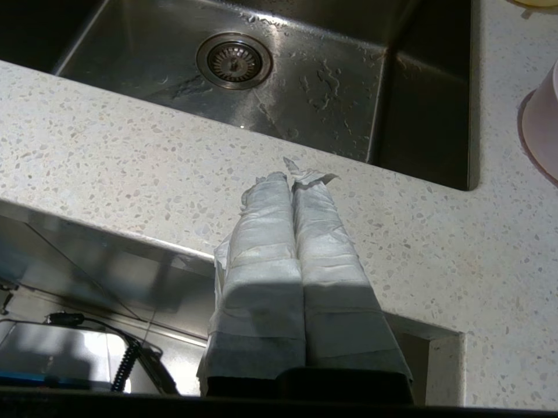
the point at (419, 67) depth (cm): 48
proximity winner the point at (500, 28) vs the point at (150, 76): point at (500, 28)
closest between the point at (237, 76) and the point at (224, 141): point at (224, 141)
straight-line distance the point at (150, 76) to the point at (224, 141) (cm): 36
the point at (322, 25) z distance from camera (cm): 62
